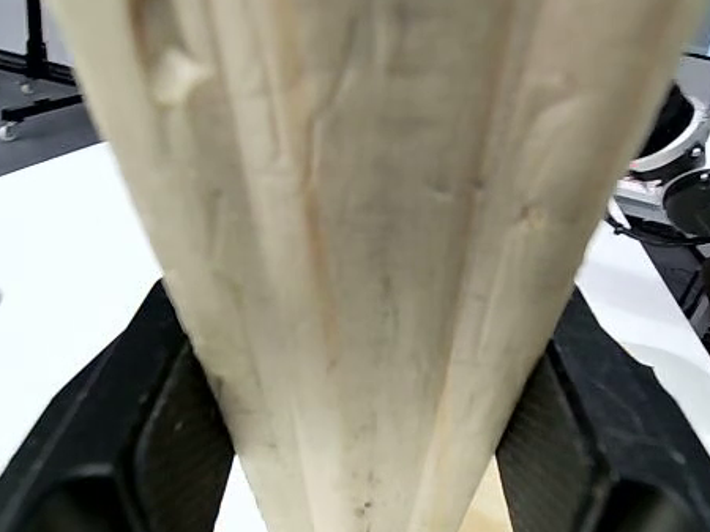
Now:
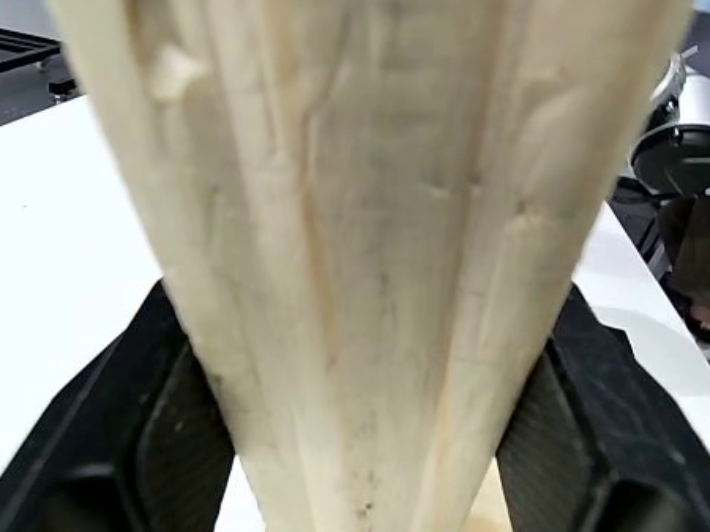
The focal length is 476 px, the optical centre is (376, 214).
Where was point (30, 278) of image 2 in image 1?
[100, 283]
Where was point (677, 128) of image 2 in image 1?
[705, 172]
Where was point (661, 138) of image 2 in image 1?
[690, 182]
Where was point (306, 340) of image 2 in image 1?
moved
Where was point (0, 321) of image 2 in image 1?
[73, 318]
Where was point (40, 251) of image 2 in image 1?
[109, 261]
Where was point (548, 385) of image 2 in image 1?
on the gripper
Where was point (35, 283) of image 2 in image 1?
[104, 288]
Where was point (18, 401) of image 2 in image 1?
hidden
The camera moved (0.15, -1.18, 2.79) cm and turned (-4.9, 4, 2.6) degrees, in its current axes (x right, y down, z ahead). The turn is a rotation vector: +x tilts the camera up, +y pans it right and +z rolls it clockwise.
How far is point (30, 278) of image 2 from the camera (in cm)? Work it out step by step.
Same point in image 1: (100, 283)
Lens distortion: small
With the camera's turn undone = (100, 283) rotated by (4.9, -4, -2.6) degrees = (59, 258)
Parallax in x = 59 - 30 = 29 px
Pixels from centre = 59 - 376 = -317 px
Depth = (focal length * move right - pixels from centre * move ahead) / parallax = (476 * 0.15 - (-317) * 2.79) / 29 = (71.4 - (-884.43)) / 29 = 955.83 / 29 = 33.0 cm
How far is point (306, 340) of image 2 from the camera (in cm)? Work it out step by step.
Same point in image 1: it moved, so can't triangulate
Estimated depth: about 5.5 cm
